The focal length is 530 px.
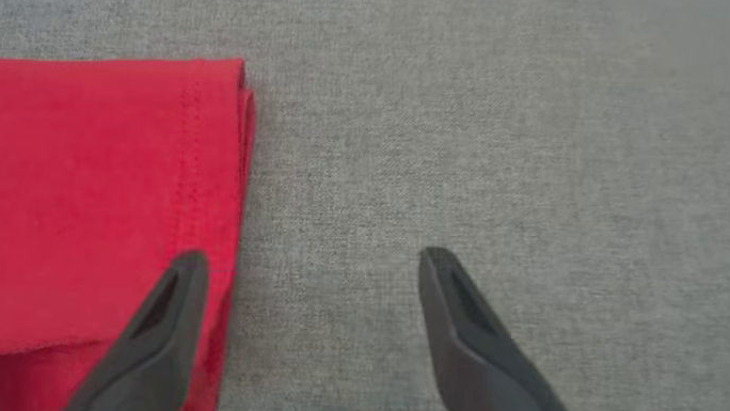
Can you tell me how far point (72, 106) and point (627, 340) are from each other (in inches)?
6.73

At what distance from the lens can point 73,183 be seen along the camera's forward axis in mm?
141

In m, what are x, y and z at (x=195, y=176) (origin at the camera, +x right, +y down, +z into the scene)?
(-0.047, -0.008, 0.143)

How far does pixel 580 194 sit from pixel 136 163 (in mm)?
131

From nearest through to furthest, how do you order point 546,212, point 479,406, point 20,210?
point 479,406, point 20,210, point 546,212

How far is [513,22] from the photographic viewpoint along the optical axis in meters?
0.185

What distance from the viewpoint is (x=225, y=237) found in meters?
0.140

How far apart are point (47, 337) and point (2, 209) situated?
4.1cm

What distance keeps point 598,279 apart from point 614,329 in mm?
14

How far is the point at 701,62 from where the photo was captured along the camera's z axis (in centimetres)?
18.9

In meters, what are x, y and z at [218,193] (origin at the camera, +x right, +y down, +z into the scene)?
(-0.040, -0.003, 0.142)

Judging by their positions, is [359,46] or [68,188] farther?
[359,46]

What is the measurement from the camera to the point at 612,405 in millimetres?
148

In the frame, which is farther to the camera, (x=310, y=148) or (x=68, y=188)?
(x=310, y=148)

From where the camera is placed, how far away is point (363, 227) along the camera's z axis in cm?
15.6

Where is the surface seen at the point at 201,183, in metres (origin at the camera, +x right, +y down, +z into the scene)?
(-0.045, -0.006, 0.142)

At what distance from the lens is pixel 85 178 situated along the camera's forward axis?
0.464 feet

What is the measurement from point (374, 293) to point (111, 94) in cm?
9.5

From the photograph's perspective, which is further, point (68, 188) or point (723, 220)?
point (723, 220)

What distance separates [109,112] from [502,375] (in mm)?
126

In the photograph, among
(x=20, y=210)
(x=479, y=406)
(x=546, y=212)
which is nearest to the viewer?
(x=479, y=406)

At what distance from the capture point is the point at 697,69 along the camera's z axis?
0.615 ft

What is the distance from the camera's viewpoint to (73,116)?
0.145 metres
